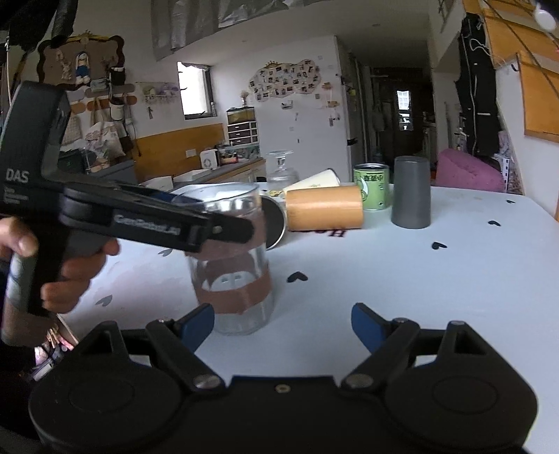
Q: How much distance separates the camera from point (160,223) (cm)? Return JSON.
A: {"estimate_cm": 11.8}
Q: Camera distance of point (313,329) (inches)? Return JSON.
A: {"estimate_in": 9.1}
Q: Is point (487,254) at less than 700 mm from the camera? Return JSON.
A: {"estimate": true}
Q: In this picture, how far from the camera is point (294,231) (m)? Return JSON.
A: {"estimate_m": 0.439}
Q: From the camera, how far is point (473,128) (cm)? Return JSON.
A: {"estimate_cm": 84.6}
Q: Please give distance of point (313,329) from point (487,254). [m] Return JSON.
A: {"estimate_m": 0.276}
